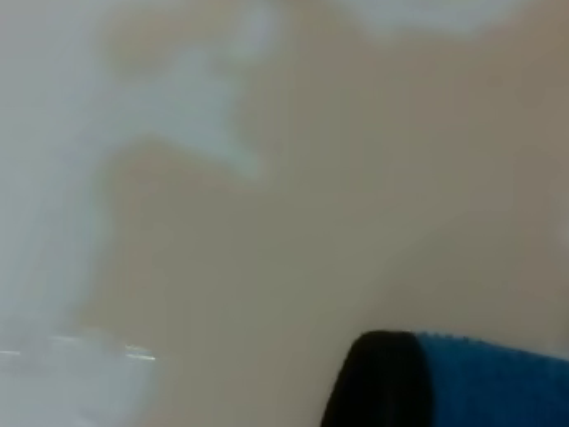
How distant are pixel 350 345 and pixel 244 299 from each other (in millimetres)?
24

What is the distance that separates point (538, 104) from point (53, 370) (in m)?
0.116

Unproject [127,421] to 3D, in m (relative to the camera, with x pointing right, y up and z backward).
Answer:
(-0.032, -0.042, -0.199)

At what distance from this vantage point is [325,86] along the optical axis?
21.7cm

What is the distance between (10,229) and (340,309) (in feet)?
0.232

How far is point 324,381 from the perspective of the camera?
0.202 m

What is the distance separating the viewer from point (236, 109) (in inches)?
8.47

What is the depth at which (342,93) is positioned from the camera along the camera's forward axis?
0.216 meters

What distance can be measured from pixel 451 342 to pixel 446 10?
7.3 cm

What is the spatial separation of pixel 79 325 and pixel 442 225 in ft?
0.257

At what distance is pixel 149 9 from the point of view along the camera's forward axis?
0.220 meters

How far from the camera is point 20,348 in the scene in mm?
203

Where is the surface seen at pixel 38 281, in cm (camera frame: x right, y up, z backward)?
(-5.1, -1.4, -20.6)

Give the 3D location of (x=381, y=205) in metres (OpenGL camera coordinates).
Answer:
(0.020, 0.002, -0.211)

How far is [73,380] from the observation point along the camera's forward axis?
20.1 cm

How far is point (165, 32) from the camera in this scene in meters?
0.219

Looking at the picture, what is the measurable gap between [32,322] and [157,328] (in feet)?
0.085

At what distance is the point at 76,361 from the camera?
20.2 cm
